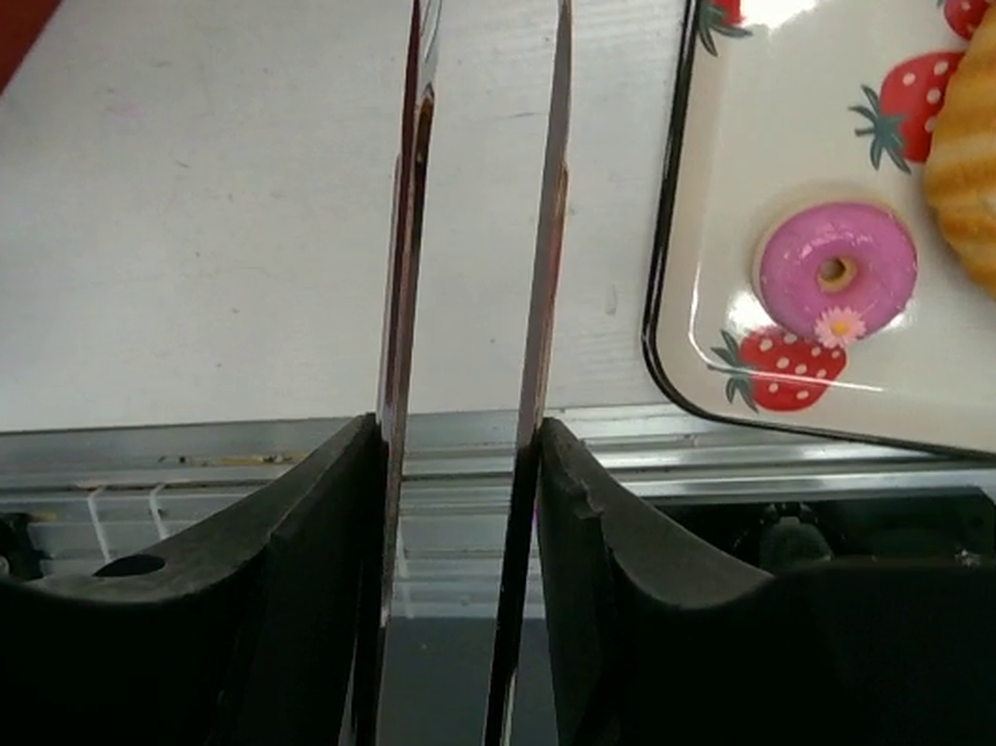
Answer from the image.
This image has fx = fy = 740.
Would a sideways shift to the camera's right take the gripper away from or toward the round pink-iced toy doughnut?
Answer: toward
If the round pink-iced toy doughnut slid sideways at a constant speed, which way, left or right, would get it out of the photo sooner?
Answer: right
